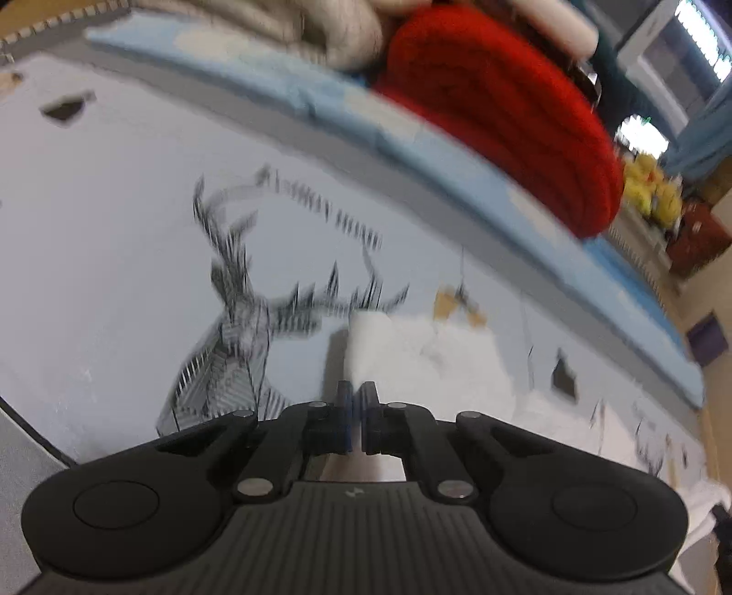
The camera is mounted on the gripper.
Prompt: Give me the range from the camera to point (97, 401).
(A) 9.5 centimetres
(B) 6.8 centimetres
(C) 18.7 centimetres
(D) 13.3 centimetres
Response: D

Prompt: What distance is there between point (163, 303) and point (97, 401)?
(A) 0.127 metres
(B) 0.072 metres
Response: B

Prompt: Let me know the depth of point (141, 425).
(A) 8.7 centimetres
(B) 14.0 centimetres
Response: B

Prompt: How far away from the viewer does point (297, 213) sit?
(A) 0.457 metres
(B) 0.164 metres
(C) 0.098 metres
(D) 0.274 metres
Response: D

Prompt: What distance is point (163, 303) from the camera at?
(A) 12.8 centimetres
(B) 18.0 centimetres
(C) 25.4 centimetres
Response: B

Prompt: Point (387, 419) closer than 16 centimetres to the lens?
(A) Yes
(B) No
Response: A

